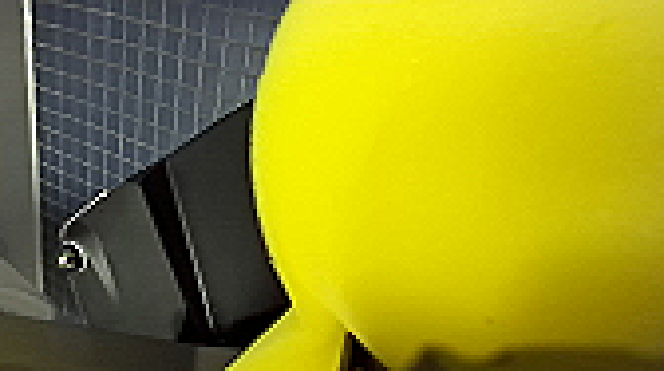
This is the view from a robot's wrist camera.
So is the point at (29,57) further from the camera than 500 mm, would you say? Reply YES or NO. YES
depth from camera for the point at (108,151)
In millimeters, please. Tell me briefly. About 828 mm.
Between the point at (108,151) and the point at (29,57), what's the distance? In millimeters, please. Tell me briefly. Approximately 323 mm.
